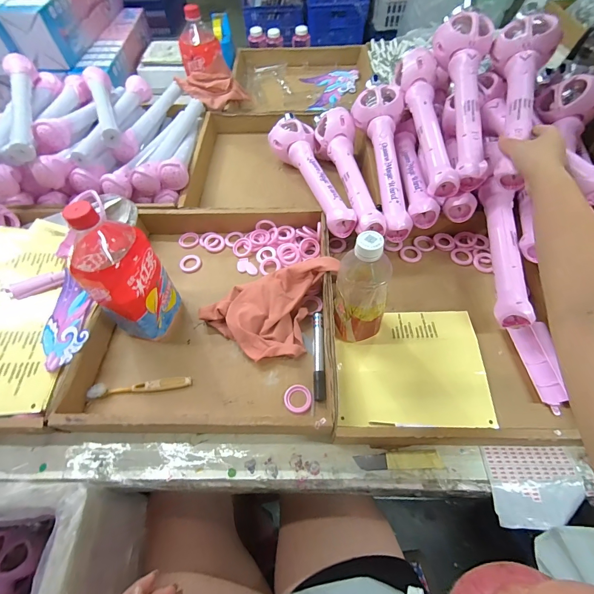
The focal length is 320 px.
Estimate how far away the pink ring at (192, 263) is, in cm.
57.9
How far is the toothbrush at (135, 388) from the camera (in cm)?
44.9
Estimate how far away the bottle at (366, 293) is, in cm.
42.1
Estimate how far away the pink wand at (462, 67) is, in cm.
55.5
